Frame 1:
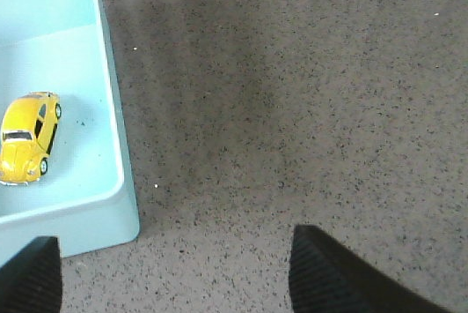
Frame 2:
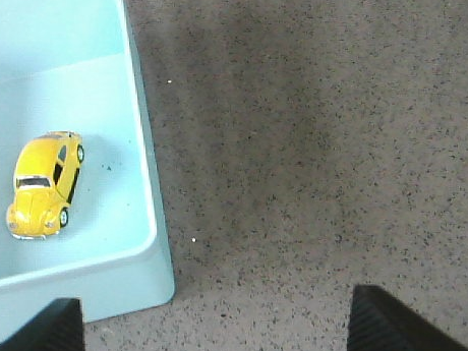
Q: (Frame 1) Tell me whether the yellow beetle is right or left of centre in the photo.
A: Left
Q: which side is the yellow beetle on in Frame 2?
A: Left
